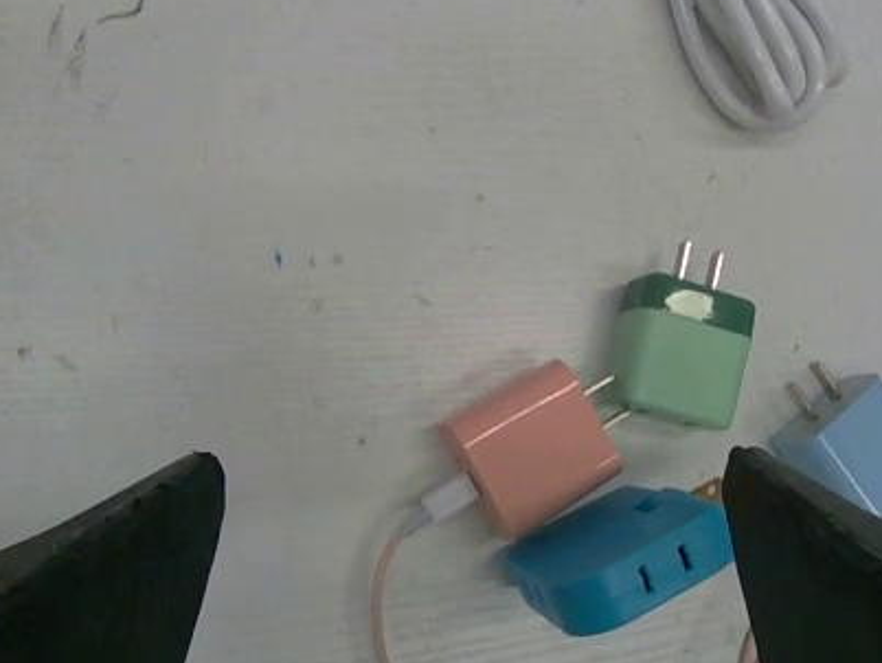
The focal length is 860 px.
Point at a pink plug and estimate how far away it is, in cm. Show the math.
Location: (532, 442)
Edge pixels: (475, 484), (595, 412)
Span in the image = √((595 − 475)² + (484 − 412)²) = 140 px
True span ≈ 4.3 cm
Depth = focal length × true span ÷ span in the image = 860 × 4.3 ÷ 140 = 26.4 cm
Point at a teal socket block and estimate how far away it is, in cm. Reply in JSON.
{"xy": [617, 556], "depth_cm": 22.6}
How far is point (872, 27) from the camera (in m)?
0.346
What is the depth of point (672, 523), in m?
0.235
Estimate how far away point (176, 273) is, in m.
0.261
